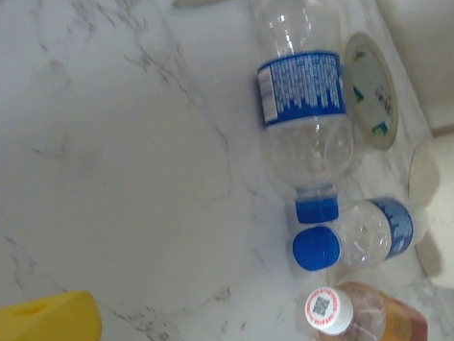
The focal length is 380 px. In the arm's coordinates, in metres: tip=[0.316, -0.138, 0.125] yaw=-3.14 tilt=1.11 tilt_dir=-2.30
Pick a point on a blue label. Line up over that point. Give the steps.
Blue label: pixel (302, 111)
Spot straight below the gripper: (77, 295)
Offset right in the image ≈ 0.103 m
Offset up in the image ≈ 0.111 m
Image right, in the arm's axes = (cos(yaw), sin(yaw)) = (cos(-3.14), sin(-3.14)) = (-1.000, -0.002)
Image up, in the arm's axes = (-sin(yaw), cos(yaw)) = (0.002, -1.000)
Move = offset right × image right + offset up × image up = 0.103 × (-1.000, -0.002) + 0.111 × (0.002, -1.000) = (-0.103, -0.111) m
New position = tip + move = (0.316, -0.138) + (-0.103, -0.111) = (0.213, -0.249) m
Distance to move = √((-0.103)² + (-0.111)²) = 0.151 m
Lined up already (within 0.02 m)? 0.151 ≥ 0.02, so no
